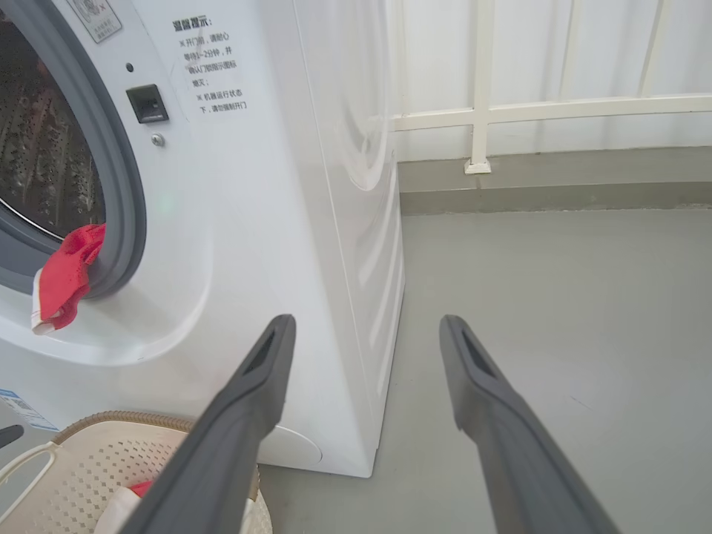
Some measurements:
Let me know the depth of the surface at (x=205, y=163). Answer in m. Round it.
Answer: 0.22 meters.
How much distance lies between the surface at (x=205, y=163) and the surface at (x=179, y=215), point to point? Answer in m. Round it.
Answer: 0.07 meters.
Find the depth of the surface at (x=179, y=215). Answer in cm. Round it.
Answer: 27 centimeters.
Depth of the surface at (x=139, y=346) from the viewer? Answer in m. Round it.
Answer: 0.37 meters.
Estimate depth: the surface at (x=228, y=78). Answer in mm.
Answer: 185 millimeters.
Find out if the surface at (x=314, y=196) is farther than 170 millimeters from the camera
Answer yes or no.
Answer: Yes.
